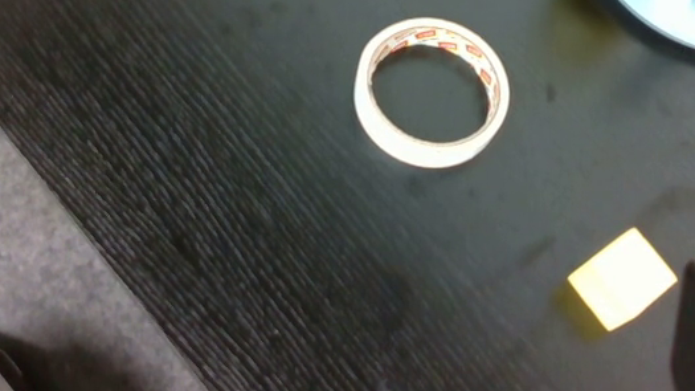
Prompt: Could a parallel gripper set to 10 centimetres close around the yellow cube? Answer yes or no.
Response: yes

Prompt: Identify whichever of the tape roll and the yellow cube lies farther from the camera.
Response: the tape roll

